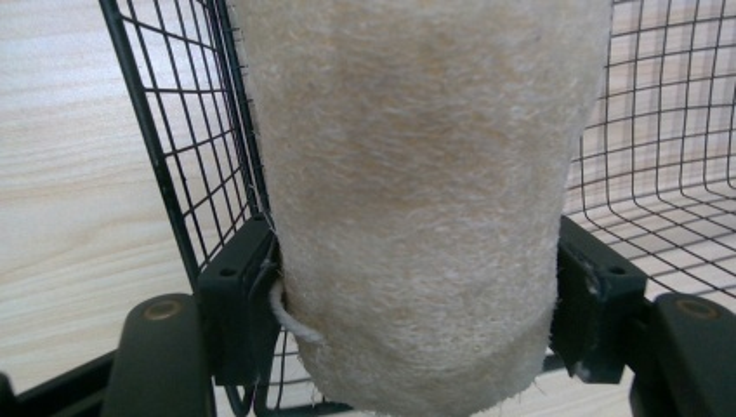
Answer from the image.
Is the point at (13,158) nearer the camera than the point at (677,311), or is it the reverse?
point at (677,311)
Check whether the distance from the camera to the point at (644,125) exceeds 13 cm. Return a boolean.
True
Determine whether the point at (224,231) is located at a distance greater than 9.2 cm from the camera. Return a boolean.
True
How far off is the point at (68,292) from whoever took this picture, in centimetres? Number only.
16.4
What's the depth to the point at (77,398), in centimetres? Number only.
6.1
